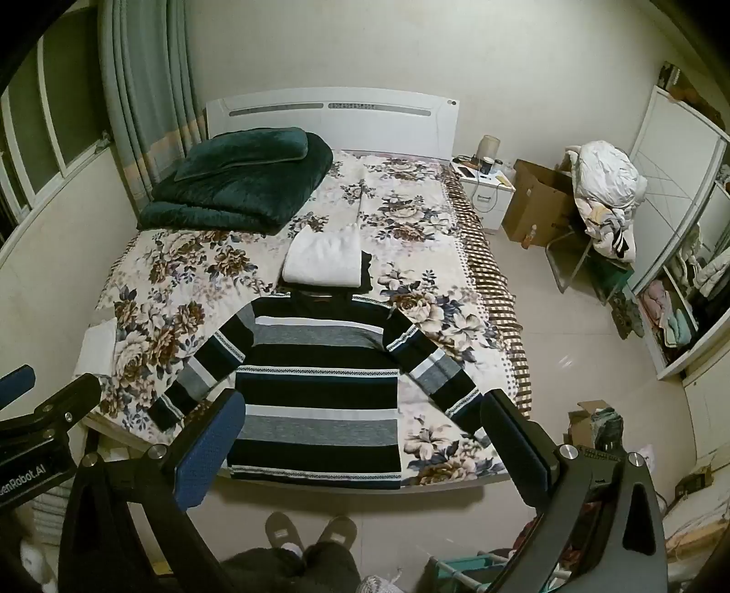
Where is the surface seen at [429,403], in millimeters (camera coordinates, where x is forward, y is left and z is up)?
(734, -187, -261)

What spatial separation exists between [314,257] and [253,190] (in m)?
0.478

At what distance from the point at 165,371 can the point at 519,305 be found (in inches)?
73.97

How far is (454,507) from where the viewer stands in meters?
0.903

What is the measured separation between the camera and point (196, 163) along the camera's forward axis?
109.2 centimetres

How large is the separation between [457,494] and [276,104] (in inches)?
97.78

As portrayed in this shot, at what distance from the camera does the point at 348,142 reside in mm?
1722

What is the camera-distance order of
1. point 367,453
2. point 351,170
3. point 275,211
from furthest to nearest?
1. point 351,170
2. point 275,211
3. point 367,453

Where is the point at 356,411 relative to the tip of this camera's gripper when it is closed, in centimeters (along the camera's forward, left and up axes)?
(57.3, 1.6, -22.8)

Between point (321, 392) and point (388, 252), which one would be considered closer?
point (321, 392)

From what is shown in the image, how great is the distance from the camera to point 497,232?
205.1 centimetres

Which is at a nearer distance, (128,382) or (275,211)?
(128,382)

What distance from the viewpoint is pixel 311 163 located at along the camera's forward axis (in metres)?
1.259

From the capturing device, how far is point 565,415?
116.0 cm

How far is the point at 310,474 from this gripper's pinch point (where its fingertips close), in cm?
62.1

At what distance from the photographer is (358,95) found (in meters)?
1.477

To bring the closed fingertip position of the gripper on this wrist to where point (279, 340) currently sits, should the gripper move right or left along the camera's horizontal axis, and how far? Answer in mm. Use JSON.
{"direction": "left", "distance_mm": 242}

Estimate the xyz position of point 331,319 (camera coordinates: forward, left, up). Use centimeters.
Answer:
(85.3, 9.2, -2.9)

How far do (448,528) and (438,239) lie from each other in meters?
1.224

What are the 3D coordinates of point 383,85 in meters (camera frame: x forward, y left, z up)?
(1.433, -0.145, 1.503)

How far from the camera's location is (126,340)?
2.427ft

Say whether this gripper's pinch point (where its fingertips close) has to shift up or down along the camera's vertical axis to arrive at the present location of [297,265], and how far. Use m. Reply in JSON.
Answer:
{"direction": "up", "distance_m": 0.178}

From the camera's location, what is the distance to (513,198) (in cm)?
189.1

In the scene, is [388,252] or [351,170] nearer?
[388,252]

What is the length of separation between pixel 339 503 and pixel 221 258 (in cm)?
107.0

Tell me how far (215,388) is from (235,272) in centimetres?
45.1

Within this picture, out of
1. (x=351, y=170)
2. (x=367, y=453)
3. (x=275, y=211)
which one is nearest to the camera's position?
(x=367, y=453)
